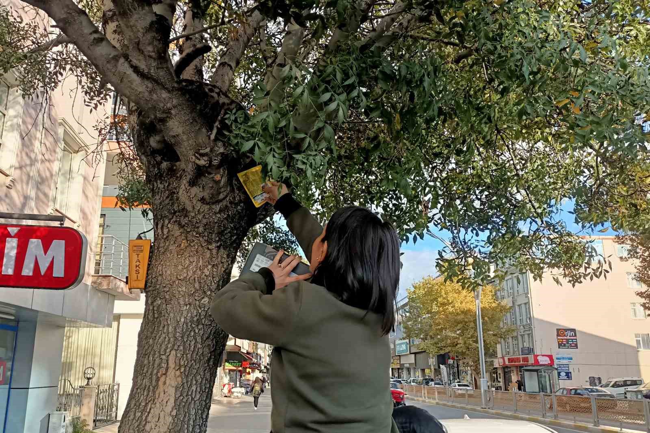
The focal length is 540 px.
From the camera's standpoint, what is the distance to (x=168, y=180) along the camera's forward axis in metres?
3.51

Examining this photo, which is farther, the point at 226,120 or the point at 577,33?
the point at 577,33

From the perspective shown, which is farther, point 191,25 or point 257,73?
point 257,73

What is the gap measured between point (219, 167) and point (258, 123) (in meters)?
0.57

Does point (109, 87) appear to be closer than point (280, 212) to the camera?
No

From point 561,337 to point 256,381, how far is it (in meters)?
32.5

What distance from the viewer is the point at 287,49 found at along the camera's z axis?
4.09 metres

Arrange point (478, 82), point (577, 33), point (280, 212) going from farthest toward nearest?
1. point (478, 82)
2. point (577, 33)
3. point (280, 212)

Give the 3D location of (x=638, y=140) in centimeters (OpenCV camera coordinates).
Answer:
(208, -51, 356)

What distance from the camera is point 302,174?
3.49 metres

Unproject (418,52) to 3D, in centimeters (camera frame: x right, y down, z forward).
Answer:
(70, -122, 399)

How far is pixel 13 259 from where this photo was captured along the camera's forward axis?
4133 millimetres

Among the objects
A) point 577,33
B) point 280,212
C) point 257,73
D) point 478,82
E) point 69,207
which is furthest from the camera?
point 69,207

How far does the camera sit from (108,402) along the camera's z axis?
15.2m

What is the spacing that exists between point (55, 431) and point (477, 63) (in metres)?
10.3

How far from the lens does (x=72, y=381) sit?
44.5ft

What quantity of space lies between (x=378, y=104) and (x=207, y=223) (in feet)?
4.54

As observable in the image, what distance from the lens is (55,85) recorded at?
6406mm

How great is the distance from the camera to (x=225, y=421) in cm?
1761

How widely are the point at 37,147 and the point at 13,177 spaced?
105 cm

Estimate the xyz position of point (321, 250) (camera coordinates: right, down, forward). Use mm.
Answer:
(-12, 131, 2031)

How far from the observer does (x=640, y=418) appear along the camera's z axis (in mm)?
14250

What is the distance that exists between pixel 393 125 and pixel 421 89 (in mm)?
493
